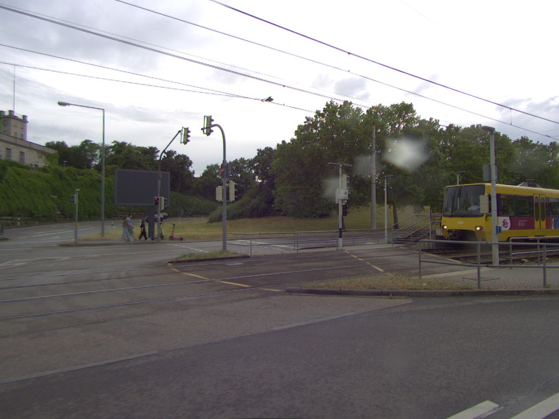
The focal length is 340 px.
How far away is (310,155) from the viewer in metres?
41.0

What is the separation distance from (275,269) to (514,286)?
17.9 feet

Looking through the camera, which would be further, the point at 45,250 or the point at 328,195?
the point at 328,195

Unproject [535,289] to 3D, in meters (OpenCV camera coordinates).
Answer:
(5.02, 1.51, 6.88)

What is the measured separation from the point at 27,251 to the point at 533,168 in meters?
71.0

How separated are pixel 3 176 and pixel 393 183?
54.8 m

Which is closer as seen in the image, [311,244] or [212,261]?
[212,261]

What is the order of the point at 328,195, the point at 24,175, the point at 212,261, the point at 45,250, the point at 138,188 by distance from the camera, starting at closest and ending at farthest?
1. the point at 212,261
2. the point at 45,250
3. the point at 138,188
4. the point at 328,195
5. the point at 24,175

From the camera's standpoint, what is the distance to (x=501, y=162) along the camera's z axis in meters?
50.5

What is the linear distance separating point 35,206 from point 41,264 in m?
52.3

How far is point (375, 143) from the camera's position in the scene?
141 feet

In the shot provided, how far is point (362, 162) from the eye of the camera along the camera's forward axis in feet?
137

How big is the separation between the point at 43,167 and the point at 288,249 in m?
67.9

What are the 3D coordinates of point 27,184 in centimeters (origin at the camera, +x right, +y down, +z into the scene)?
(-3975, -378, 5315)

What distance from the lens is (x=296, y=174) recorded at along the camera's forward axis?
131ft

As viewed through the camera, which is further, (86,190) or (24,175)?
(86,190)

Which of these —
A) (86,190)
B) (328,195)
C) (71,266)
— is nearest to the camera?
(71,266)

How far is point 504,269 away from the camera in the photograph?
9.17m

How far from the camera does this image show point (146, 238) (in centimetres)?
2435

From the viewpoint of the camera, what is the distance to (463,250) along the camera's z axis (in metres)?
17.3

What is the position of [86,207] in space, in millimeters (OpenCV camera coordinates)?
(-38114, -306, 66755)

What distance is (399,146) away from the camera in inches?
1903

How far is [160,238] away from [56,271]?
15071 millimetres
